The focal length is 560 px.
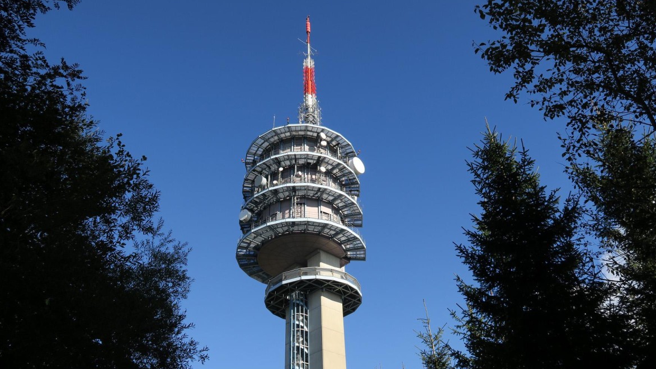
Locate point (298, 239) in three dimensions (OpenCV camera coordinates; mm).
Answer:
(-2661, 4886, 50069)

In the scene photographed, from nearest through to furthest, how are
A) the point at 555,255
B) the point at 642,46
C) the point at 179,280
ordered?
1. the point at 642,46
2. the point at 555,255
3. the point at 179,280

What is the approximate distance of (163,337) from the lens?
17.5m

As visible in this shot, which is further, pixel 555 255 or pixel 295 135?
pixel 295 135

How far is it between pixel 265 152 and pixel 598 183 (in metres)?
39.4

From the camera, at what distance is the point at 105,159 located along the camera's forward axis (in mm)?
14545

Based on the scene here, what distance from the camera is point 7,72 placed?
13.3 meters

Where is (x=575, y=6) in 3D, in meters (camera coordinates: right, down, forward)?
(6.13, -4.41, 13.82)

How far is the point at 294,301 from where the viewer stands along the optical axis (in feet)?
163

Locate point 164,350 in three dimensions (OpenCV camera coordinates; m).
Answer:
(-5.27, 5.35, 18.05)

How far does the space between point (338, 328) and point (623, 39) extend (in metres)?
38.9

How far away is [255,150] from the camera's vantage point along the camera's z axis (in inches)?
2195

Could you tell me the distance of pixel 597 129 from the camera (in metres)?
22.6

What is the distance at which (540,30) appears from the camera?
44.9ft

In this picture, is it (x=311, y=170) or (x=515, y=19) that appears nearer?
(x=515, y=19)

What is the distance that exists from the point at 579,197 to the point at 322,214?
35062 millimetres

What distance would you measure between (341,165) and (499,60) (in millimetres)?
39427

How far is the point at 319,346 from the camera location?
4628cm

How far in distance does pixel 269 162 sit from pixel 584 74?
4105cm

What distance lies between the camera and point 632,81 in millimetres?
13282

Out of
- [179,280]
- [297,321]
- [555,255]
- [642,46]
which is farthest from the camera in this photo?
[297,321]

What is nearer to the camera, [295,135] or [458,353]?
[458,353]

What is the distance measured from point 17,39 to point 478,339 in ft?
47.7
